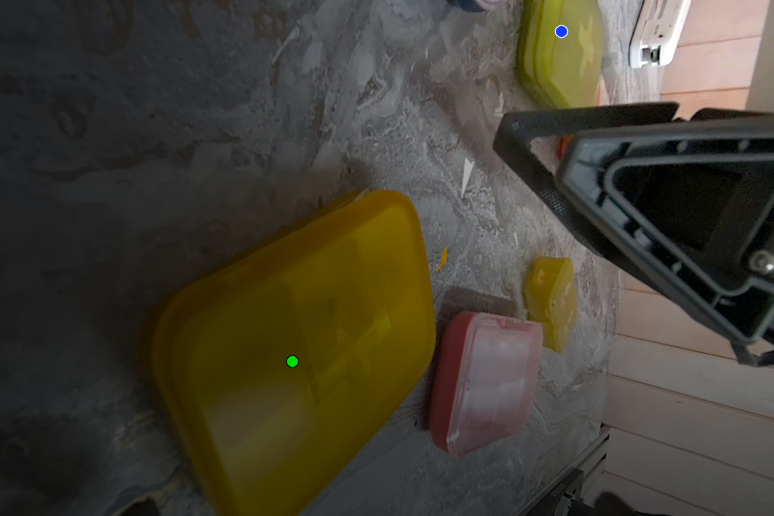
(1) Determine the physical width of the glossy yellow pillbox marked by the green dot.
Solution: That'd be about 9.4cm.
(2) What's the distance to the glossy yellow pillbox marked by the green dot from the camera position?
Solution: 11.8cm from the camera.
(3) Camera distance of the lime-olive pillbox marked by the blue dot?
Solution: The camera is 24.1cm from the lime-olive pillbox marked by the blue dot.
